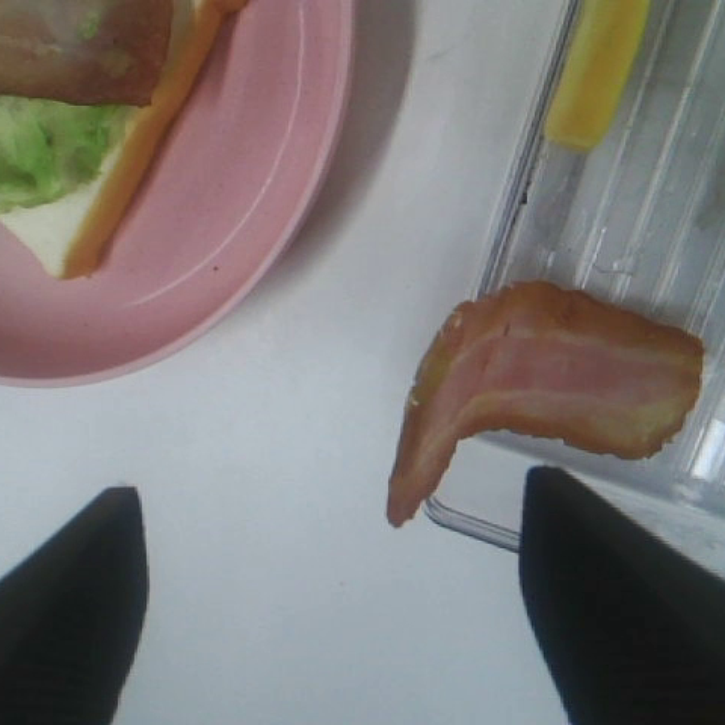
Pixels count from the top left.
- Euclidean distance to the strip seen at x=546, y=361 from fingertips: 4 in
